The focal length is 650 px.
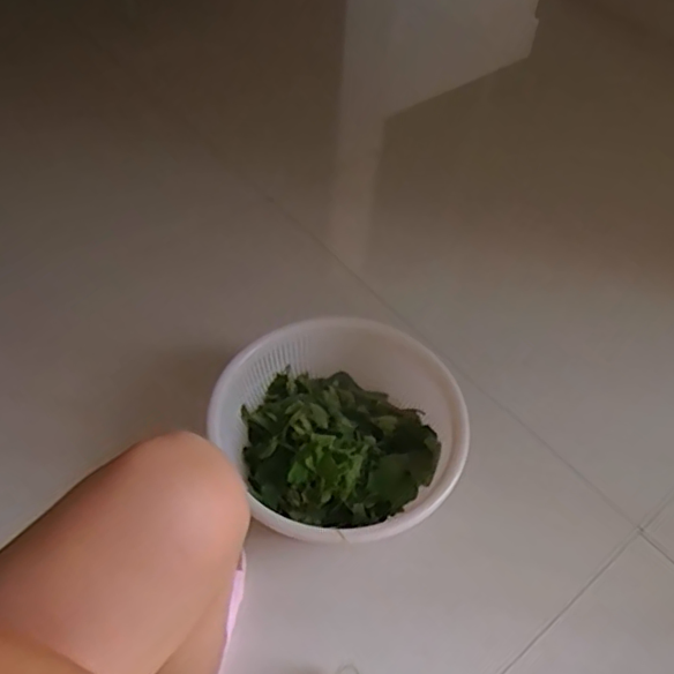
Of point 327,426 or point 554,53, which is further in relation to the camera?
point 554,53

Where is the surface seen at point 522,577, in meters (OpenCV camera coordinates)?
(0.215, 0.279, 0.750)

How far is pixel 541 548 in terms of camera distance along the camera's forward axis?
2.553 ft

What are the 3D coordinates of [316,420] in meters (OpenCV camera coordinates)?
(-0.025, 0.105, 0.814)

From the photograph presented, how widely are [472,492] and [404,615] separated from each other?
17.8 centimetres

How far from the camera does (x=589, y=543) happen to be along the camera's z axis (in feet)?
2.581

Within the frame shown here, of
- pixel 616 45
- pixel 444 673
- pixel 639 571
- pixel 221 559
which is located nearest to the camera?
pixel 221 559

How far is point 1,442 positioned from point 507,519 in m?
0.801

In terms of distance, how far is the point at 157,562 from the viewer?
322mm

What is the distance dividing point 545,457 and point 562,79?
1.510 metres

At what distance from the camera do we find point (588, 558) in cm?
77.4

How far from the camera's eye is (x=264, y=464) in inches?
30.87

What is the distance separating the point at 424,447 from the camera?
791 mm

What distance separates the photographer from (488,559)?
76.1 centimetres

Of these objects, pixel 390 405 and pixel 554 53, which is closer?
pixel 390 405

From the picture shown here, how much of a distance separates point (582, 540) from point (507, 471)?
0.120m

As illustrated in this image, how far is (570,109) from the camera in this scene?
1990mm

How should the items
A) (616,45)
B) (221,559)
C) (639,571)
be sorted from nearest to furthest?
(221,559)
(639,571)
(616,45)

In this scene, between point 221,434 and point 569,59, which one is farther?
point 569,59

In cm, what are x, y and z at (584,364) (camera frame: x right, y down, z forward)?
(42.4, 4.6, 110.8)

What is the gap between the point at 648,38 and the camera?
1780 millimetres

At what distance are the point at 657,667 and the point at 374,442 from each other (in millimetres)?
388

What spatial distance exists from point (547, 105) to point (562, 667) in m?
1.774
